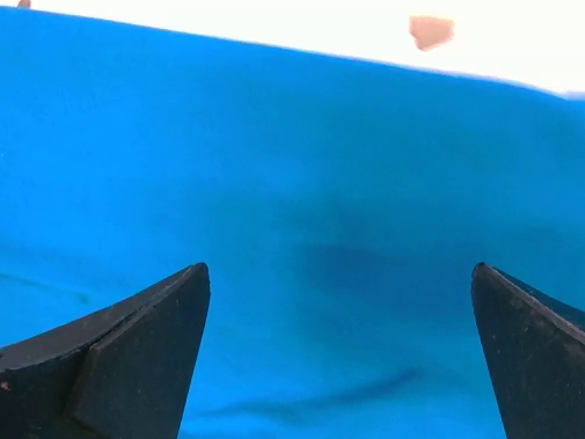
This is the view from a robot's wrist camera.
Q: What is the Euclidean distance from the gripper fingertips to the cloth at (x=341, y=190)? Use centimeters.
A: about 4.1 cm
